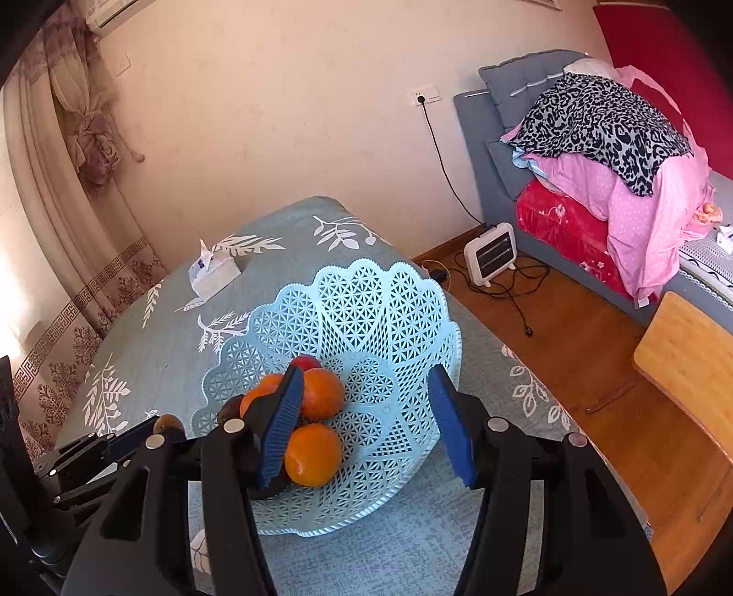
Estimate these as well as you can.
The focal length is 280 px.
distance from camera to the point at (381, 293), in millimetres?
230 mm.

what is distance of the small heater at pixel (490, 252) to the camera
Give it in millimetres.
1253 mm.

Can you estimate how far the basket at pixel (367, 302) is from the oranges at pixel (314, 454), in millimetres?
133 mm.

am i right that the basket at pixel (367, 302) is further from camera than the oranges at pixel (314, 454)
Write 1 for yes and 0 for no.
1

